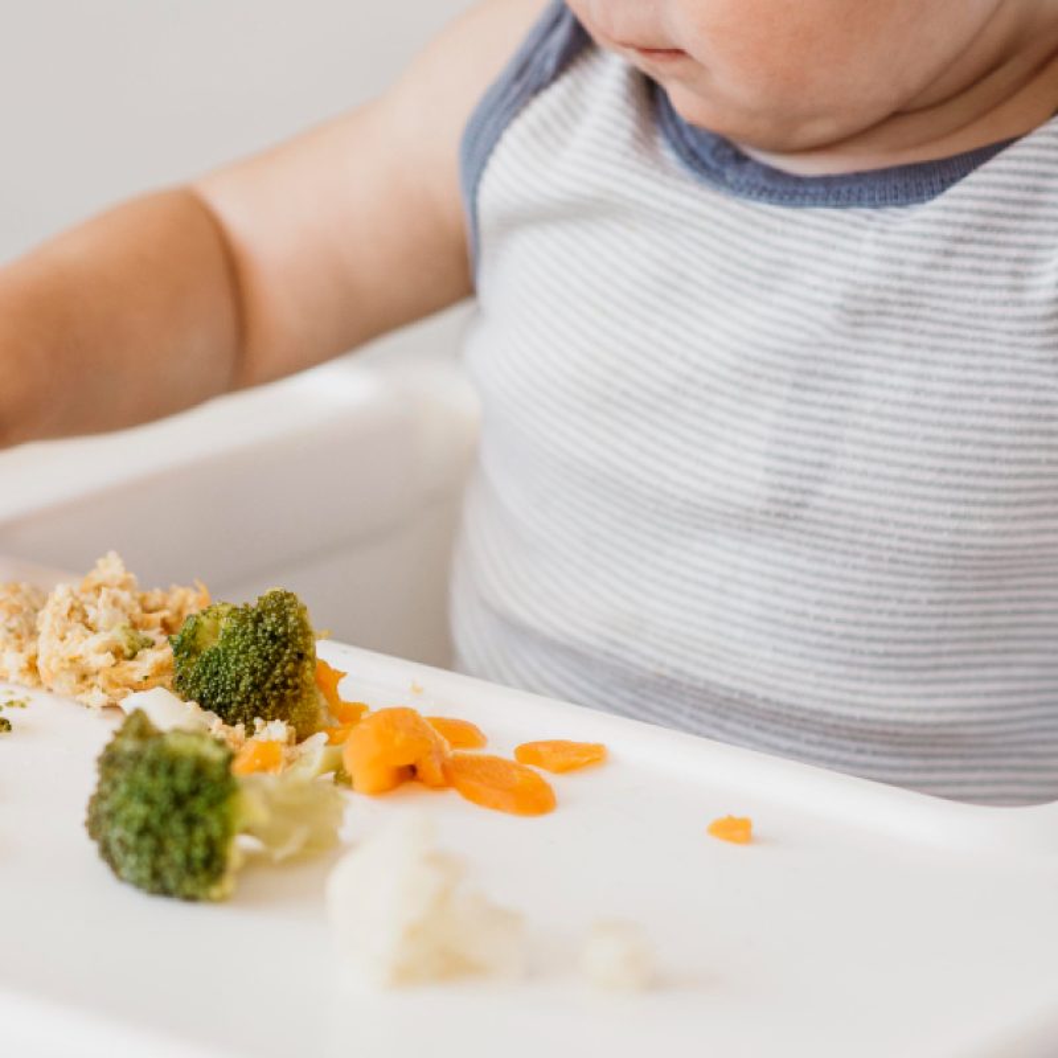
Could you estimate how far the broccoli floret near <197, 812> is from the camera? ~52.4 centimetres
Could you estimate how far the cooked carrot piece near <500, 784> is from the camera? ~58.5 centimetres
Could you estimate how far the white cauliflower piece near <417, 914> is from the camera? ~50.3 centimetres
